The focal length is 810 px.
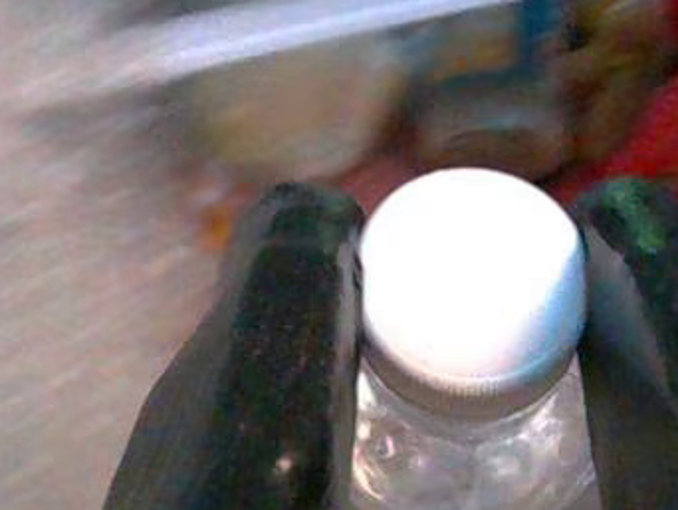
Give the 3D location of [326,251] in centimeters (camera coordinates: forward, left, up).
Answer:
(8.1, 0.1, 0.0)

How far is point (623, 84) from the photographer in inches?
16.35

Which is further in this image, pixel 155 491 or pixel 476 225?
pixel 476 225

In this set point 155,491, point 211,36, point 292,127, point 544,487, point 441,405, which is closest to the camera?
point 155,491

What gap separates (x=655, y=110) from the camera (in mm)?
399

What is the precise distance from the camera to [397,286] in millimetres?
85

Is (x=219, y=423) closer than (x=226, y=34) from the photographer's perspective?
Yes

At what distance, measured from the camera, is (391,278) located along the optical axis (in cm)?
8.5

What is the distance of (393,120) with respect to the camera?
0.430 meters

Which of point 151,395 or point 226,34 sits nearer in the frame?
point 151,395

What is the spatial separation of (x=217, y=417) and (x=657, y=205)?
0.050 m

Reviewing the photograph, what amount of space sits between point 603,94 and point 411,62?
10.5cm

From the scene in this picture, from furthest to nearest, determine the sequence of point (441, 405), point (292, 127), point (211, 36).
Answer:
point (292, 127), point (211, 36), point (441, 405)

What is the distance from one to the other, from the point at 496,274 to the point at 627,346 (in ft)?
0.052

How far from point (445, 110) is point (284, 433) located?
0.373 meters

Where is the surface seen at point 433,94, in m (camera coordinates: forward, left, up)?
(0.425, -0.050, 0.085)

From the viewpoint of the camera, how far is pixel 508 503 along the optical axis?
11.1 centimetres

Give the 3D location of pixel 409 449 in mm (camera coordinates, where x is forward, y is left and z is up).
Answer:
(106, -9, -25)

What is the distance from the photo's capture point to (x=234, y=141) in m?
0.410

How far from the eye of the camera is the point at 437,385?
0.082 m

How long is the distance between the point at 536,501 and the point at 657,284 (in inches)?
1.97

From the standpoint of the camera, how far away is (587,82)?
42.0 centimetres
